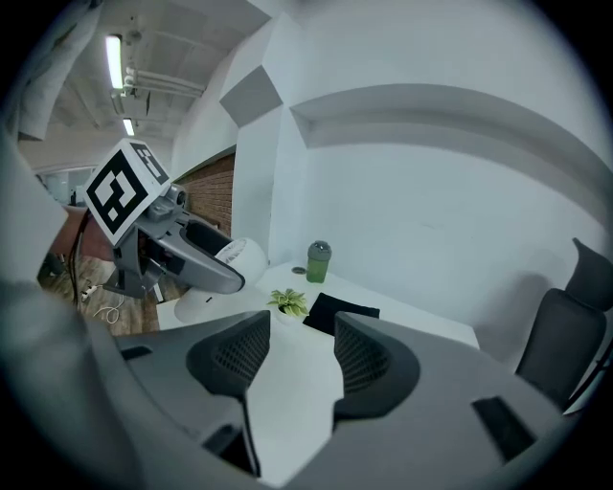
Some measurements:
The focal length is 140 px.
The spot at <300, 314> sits 29.4 centimeters from the camera.
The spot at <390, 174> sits 47.0 centimeters from the camera.
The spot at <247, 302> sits 37.6 centimeters from the camera.
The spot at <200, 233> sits 17.9 centimeters from the camera.
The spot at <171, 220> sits 12.8 centimeters from the camera.
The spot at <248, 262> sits 15.8 centimeters from the camera.
